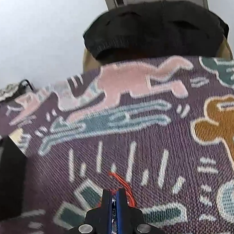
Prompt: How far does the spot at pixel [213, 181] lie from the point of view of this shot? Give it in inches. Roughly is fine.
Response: 6

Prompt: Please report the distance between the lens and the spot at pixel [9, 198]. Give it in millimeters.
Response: 178

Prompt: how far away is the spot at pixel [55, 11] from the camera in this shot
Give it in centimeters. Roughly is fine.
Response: 130

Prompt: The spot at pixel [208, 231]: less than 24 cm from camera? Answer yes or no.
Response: Yes.

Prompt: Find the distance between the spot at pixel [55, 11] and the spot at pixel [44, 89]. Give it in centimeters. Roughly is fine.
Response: 130

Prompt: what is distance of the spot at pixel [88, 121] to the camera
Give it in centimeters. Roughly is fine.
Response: 30

